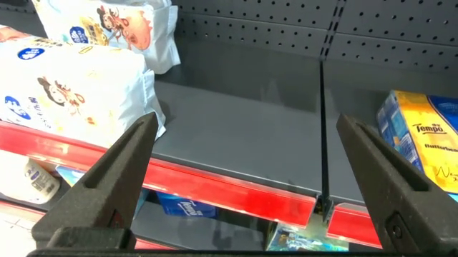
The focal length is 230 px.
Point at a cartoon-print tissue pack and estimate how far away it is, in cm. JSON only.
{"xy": [75, 96], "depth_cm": 23.3}
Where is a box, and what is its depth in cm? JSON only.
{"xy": [417, 116], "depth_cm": 28.0}
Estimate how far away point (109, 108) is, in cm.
23.0
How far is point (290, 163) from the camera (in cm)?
29.1
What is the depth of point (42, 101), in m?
0.25
